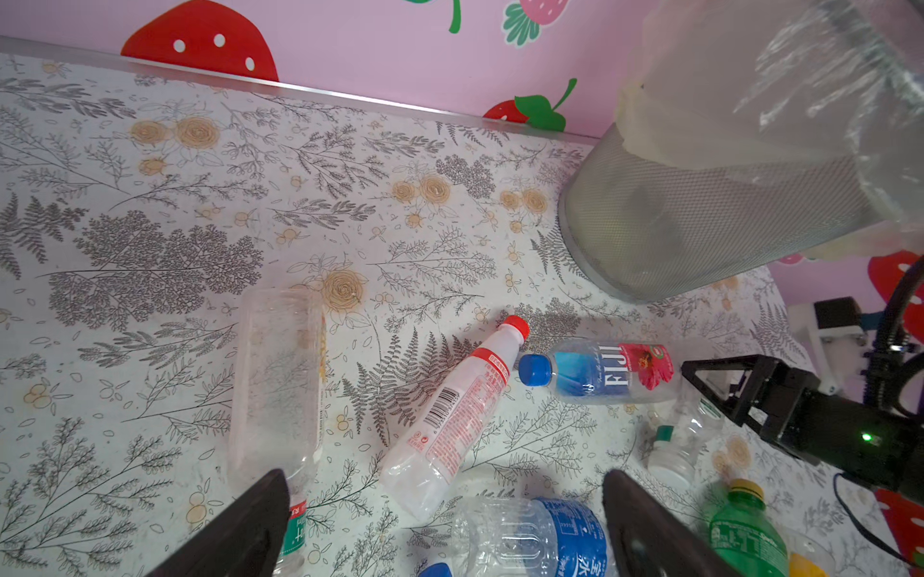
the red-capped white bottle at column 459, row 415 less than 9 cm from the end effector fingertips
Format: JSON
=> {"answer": false}
